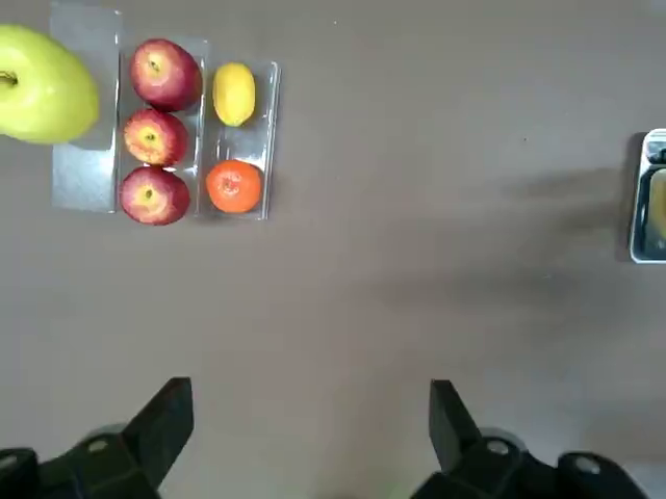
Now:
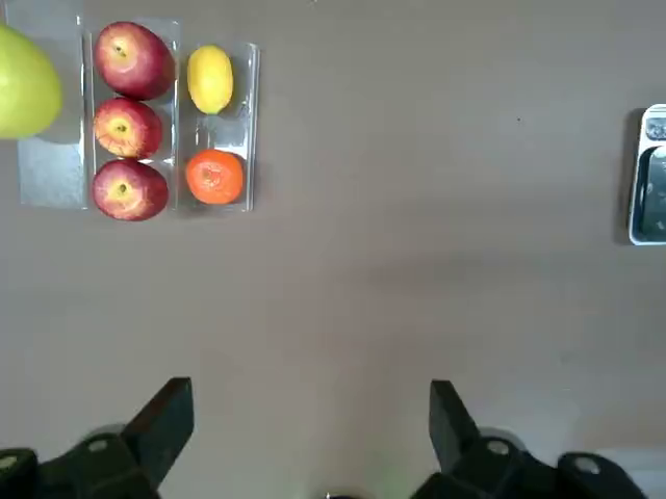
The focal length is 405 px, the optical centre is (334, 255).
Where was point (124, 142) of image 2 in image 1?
[152, 151]
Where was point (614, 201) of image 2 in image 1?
[616, 220]
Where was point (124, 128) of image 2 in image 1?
[153, 137]
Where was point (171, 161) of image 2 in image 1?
[193, 170]
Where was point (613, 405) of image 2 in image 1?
[614, 422]
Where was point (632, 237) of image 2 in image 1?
[633, 256]
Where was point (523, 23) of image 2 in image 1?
[531, 50]
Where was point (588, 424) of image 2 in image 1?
[589, 440]
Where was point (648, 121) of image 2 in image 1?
[649, 144]
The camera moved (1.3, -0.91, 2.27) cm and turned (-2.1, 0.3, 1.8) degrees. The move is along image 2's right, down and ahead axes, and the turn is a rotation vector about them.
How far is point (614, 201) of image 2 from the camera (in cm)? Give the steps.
In image 1: (616, 220)
Lens distortion: small
With the camera's turn undone = (616, 220) rotated by (2.1, -0.3, -1.8) degrees = (613, 196)
Parallax in y = 196 - 201 = -5 px, too small to triangulate
Estimated depth ~ 61.1 cm
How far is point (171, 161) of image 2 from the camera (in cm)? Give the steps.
In image 1: (193, 170)
Lens distortion: small
With the camera's turn undone = (193, 170) rotated by (2.1, -0.3, -1.8) degrees = (187, 159)
Parallax in x = 187 - 171 = 16 px
Pixels from centre = 187 - 334 = -147 px
Depth = (focal length * move right - pixels from centre * move ahead) / parallax = (405 * 1.3 - (-147) * 2.27) / 16 = (526.5 - (-333.69)) / 16 = 860.19 / 16 = 53.8 cm
